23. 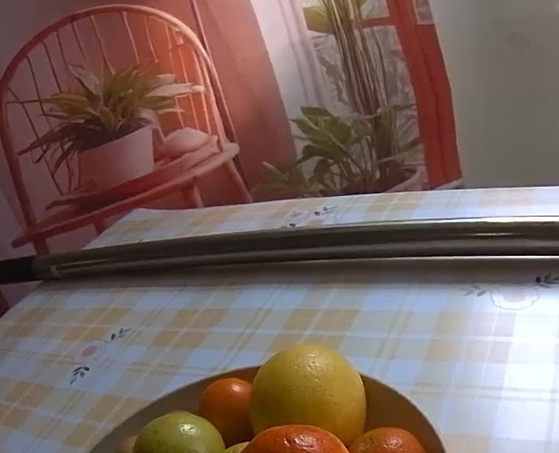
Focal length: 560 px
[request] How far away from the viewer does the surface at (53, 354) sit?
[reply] 44.6 cm
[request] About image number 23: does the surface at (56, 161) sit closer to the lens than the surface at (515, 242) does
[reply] no
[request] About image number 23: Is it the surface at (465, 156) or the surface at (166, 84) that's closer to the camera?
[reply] the surface at (166, 84)
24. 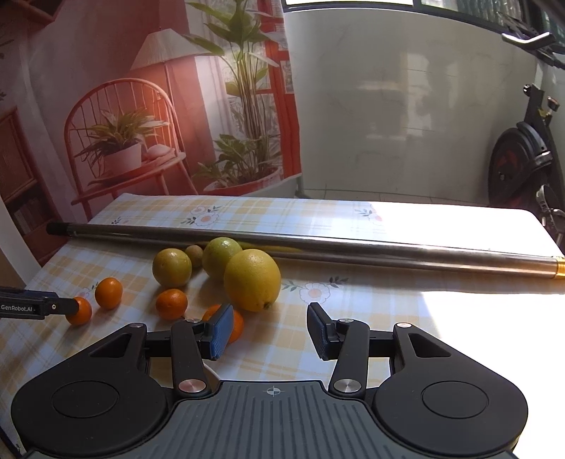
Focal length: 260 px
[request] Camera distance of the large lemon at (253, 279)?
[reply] 22.9 cm
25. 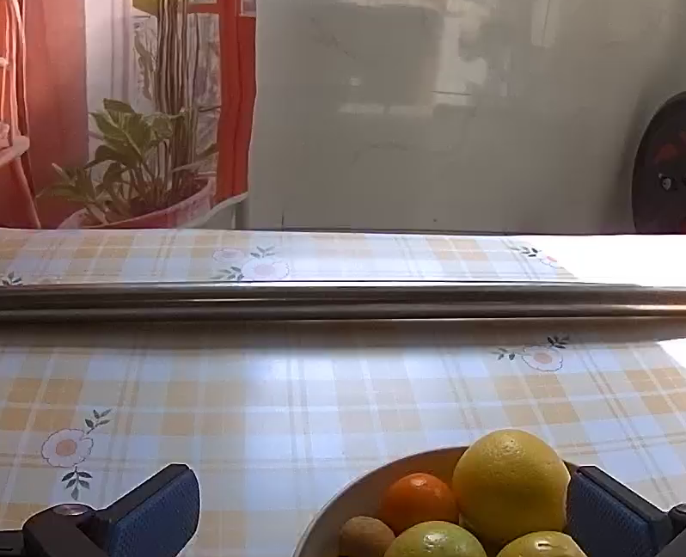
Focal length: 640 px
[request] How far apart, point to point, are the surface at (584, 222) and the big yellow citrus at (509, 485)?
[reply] 157.3 cm
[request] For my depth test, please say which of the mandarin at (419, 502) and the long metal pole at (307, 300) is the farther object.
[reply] the long metal pole
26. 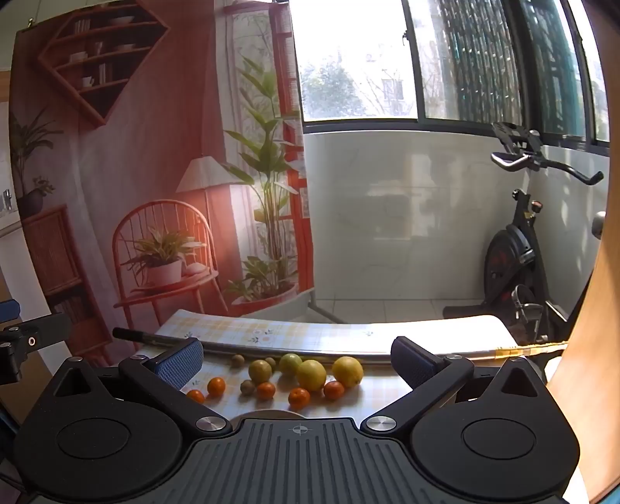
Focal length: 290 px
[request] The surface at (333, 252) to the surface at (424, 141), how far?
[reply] 79.9 cm
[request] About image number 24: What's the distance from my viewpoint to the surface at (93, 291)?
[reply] 31.0 cm
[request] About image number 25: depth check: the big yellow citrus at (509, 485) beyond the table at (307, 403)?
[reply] no
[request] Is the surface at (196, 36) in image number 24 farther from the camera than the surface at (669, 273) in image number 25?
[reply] yes
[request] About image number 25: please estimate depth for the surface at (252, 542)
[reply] 29.4 cm
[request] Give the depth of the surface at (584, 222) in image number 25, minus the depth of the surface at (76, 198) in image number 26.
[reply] 93.3 cm
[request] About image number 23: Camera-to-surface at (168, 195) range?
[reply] 105.7 cm
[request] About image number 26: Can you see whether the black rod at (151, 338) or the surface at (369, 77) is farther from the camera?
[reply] the surface at (369, 77)
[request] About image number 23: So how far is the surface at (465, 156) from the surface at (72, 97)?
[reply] 97.1 cm
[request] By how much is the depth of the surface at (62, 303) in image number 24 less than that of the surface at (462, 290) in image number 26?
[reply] 133.6 cm
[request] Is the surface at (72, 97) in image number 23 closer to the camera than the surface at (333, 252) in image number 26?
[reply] yes
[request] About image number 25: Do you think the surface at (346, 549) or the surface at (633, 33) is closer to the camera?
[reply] the surface at (346, 549)
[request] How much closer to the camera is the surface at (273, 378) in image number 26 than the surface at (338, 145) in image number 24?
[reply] 67.3 cm
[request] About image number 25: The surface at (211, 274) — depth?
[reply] 50.6 cm
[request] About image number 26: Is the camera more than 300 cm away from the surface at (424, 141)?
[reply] no
